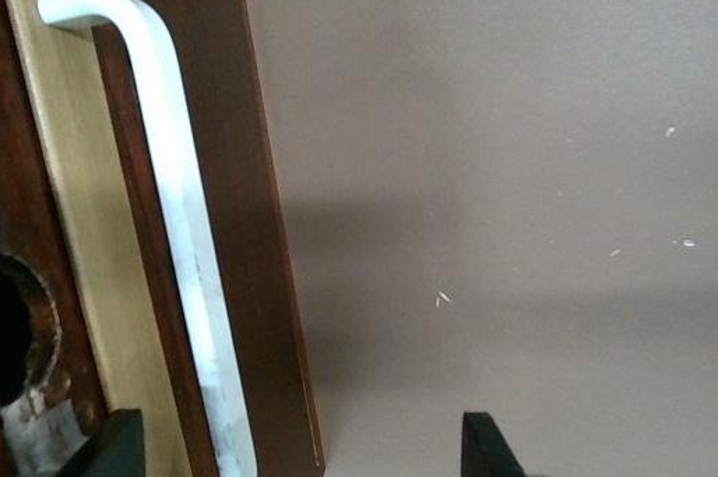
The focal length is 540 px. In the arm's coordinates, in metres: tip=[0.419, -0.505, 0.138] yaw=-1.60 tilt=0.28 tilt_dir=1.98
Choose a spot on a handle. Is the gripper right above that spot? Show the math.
Handle: at (185, 246)
Where the gripper would land: (384, 295)
Gap right in the picture ≈ -0.030 m
Gap up in the picture ≈ 0.062 m
Picture right, in the arm's axes = (cos(yaw), sin(yaw)) = (cos(-1.60), sin(-1.60)) = (-0.029, -1.000)
Picture up, in the arm's axes = (-sin(yaw), cos(yaw)) = (1.000, -0.029)
Move = gap right × picture right + gap up × picture up = -0.030 × (-0.029, -1.000) + 0.062 × (1.000, -0.029) = (0.063, 0.028) m
Target = tip + move = (0.419, -0.505) + (0.063, 0.028) = (0.482, -0.477) m
Length of the move = √(0.063² + 0.028²) = 0.069 m
Lined up (within 0.02 m)? 0.069 ≥ 0.02, so no
